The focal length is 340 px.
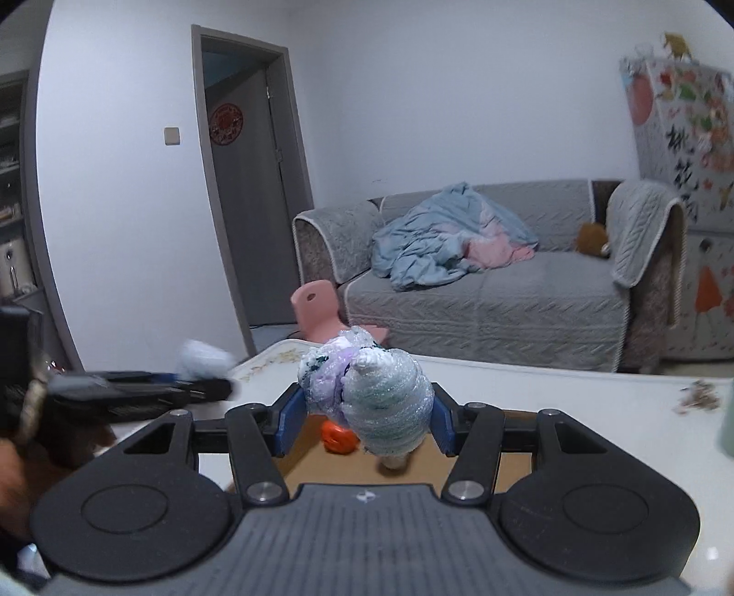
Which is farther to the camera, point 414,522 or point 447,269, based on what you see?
point 447,269

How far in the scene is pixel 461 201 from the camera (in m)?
1.316

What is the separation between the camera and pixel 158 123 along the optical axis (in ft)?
3.159

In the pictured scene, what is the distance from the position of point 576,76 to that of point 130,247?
1960 mm

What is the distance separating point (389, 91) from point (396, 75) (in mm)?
94

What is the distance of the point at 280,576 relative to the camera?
37 mm

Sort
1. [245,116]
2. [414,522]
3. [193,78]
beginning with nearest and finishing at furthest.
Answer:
[414,522] → [193,78] → [245,116]

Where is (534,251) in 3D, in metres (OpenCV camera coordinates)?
(0.672, -0.259, 1.262)

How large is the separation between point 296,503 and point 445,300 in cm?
104.5

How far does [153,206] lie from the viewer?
3.365ft

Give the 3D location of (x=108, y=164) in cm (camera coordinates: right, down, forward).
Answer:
(-90.5, -52.2, 83.8)

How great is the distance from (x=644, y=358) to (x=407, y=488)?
112.4 centimetres

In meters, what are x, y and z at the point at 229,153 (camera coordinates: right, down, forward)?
(-0.815, -0.935, 1.701)

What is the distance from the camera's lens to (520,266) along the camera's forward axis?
1120mm

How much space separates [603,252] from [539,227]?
12.00 inches

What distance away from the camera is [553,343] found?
926 mm

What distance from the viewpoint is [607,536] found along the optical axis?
3.8cm

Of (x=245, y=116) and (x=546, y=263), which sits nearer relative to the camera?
(x=546, y=263)

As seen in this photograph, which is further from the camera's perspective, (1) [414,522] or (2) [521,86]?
(2) [521,86]

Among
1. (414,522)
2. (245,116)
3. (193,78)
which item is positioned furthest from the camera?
(245,116)

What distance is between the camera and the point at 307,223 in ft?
4.093

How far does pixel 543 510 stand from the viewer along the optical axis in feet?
0.159
